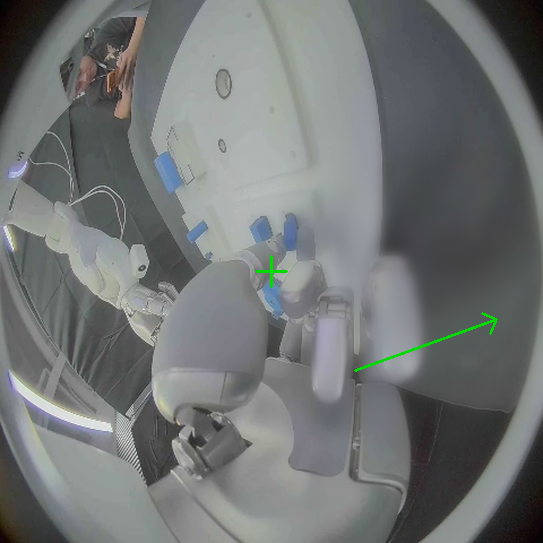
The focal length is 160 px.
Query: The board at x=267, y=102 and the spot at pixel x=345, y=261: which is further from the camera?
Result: The spot at pixel x=345, y=261.
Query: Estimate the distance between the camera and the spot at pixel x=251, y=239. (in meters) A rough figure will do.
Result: 0.20 m.
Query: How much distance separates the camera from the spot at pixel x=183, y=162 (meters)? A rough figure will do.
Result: 0.17 m.
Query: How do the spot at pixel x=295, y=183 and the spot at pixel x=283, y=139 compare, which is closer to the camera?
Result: The spot at pixel x=283, y=139.
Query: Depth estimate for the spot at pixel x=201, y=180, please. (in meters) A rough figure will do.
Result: 0.20 m.
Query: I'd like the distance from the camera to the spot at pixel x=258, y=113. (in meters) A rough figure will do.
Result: 0.10 m.
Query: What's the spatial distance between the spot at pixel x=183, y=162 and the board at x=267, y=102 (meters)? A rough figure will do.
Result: 0.15 m.
